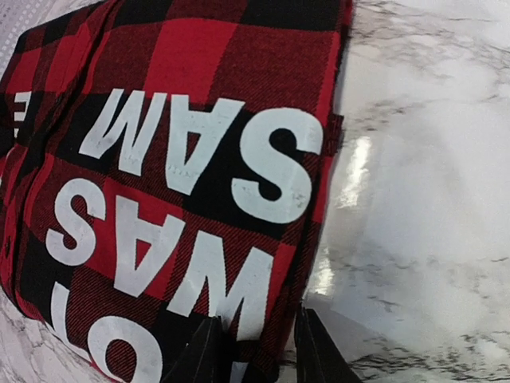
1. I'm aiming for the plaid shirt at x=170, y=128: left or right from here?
left
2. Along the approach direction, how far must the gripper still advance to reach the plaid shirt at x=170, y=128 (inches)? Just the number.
1.8
